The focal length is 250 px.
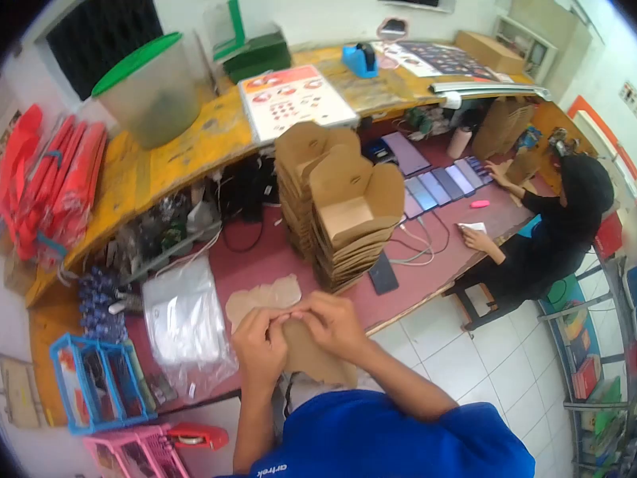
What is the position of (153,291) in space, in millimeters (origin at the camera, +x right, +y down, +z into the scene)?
(-595, 179, 718)

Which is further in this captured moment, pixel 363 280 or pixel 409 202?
pixel 409 202

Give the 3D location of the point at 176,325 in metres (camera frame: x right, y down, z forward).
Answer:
(-0.473, 0.277, 0.671)

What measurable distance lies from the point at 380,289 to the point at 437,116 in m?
0.847

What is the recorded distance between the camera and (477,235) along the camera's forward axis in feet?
2.495

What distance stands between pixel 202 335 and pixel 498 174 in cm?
135.6

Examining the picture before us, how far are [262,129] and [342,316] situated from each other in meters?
0.398

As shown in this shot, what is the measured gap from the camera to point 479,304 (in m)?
1.117

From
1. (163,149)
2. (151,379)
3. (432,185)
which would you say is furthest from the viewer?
(432,185)

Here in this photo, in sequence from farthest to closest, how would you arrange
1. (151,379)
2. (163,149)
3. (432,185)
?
1. (432,185)
2. (151,379)
3. (163,149)

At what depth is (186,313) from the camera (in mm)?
685

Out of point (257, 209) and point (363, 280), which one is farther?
point (257, 209)

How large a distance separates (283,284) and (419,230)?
49.7cm

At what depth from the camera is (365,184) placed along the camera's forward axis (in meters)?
0.401

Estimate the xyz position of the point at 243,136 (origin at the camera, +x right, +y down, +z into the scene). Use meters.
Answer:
(-0.157, -0.214, 0.463)

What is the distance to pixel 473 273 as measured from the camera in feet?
3.732

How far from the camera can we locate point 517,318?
4.144 ft

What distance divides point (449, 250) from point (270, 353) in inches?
28.37

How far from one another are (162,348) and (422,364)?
55.62 inches

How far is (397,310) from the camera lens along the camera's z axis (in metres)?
0.706

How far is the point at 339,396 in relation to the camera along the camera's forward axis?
15.67 inches

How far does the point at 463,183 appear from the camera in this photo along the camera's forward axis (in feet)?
2.870
